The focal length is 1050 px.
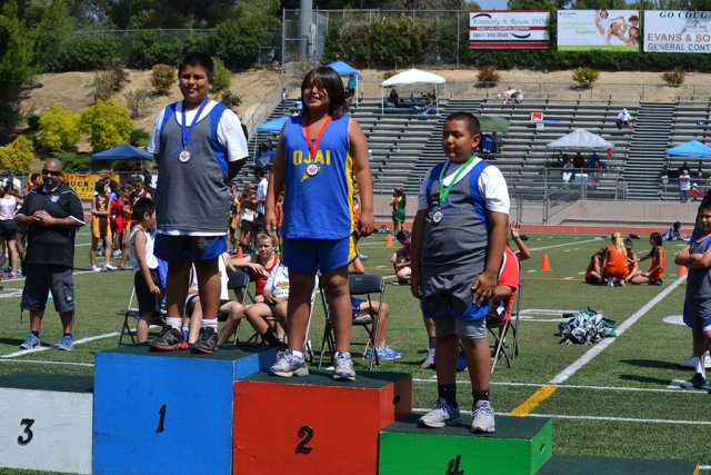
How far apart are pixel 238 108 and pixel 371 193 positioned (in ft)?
170

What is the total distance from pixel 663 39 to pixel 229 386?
53.4m

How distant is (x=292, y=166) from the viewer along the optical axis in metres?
6.32

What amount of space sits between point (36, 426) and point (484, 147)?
39.1 meters

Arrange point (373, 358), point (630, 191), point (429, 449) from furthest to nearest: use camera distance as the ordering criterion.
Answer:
point (630, 191) > point (373, 358) > point (429, 449)

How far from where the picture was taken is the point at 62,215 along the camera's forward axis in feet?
35.9

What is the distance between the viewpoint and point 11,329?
12648mm

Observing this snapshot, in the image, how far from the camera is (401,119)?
49812mm

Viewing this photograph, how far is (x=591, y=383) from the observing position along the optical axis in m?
9.60

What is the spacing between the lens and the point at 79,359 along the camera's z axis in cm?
1046

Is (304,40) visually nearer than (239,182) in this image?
No

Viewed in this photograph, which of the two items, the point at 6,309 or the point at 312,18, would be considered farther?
the point at 312,18

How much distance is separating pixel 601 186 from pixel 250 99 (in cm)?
2591

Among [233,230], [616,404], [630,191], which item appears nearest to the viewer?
[616,404]

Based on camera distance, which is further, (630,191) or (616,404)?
(630,191)

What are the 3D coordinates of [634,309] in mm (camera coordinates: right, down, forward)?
(4149, 1072, 15594)

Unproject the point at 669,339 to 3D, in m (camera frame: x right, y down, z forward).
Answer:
(3.70, 1.21, 12.39)

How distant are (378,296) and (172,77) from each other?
149ft

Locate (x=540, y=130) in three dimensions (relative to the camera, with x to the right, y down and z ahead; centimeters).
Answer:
(839, -484, 4762)

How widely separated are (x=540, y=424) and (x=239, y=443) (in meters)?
1.75

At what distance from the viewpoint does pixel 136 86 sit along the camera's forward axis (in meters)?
61.6

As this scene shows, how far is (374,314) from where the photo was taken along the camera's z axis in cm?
1078

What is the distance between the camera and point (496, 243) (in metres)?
5.78
